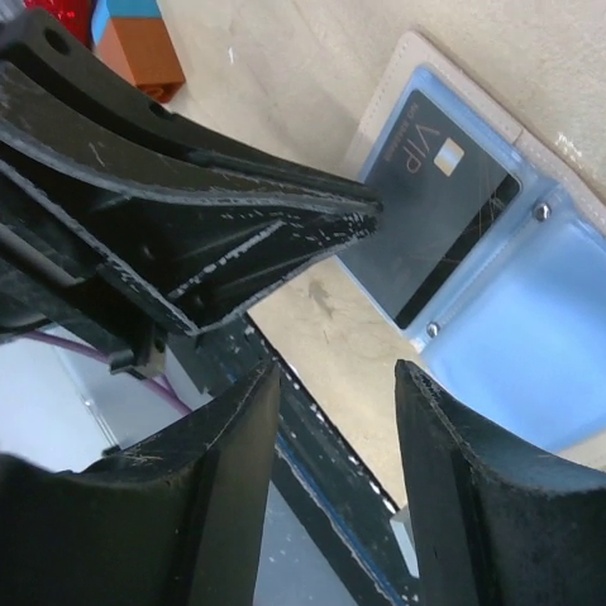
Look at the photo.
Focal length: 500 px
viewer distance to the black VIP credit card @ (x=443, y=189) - 18.1 centimeters
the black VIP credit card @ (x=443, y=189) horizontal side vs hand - right
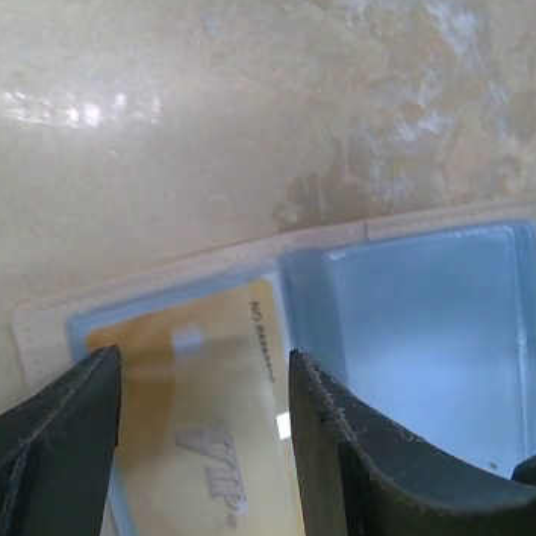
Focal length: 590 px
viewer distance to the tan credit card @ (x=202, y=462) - 16.9 centimeters
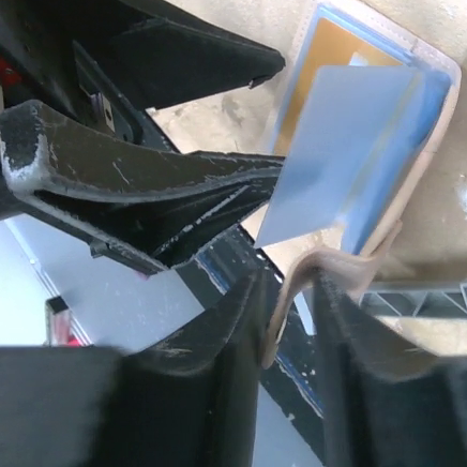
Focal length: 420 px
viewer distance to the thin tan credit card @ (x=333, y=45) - 20.1 centimeters
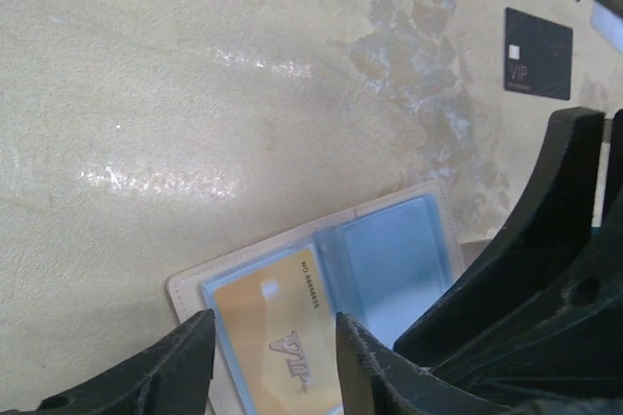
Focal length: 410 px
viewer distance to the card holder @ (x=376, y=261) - 22.6 centimeters
